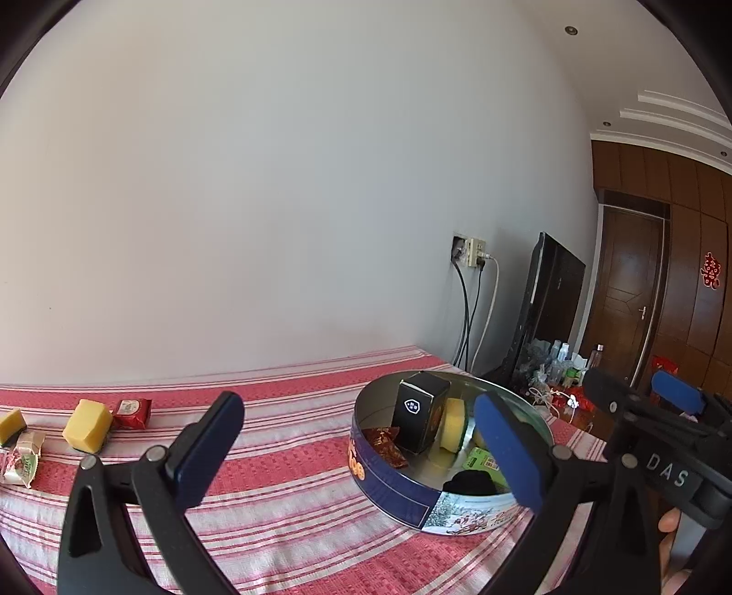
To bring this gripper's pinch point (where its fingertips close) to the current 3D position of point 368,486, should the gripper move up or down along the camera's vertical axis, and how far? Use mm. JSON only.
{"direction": "down", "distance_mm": 141}

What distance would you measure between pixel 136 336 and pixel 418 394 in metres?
0.43

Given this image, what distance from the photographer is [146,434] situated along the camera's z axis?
25.8cm

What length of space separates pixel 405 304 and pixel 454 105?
582 millimetres

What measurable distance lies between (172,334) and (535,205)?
4.458ft

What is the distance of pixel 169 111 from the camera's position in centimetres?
27.0

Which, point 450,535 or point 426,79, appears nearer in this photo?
point 450,535

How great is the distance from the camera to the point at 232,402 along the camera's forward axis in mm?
91

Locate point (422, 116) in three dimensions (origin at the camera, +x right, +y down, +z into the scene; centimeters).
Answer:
(15.4, -47.2, 54.2)

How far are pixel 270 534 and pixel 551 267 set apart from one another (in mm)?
975

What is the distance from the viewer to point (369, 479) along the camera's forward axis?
24.4 cm

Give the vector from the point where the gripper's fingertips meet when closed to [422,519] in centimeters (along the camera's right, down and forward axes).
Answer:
(5.9, 15.6, 7.3)

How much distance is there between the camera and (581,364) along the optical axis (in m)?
1.10

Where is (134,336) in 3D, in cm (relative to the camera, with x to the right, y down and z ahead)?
(-35.4, 3.7, 34.1)

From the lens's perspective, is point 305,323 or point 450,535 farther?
point 305,323

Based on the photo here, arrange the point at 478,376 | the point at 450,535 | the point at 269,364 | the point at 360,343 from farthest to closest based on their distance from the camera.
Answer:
1. the point at 478,376
2. the point at 360,343
3. the point at 269,364
4. the point at 450,535

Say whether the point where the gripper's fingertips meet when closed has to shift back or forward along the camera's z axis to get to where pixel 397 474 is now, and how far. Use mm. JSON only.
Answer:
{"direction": "forward", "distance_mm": 82}

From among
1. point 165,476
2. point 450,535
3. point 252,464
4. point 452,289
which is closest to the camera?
point 165,476

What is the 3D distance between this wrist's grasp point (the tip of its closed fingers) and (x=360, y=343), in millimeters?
491

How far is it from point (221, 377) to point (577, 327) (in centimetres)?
345.7

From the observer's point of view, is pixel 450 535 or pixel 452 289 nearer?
pixel 450 535

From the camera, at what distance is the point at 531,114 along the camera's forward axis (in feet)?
2.84

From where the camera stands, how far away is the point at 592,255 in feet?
7.62

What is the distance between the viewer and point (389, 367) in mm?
578

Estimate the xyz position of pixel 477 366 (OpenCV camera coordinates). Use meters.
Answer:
(0.457, 0.206, 0.998)

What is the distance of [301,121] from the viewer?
1.315ft

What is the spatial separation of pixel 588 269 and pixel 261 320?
3222mm
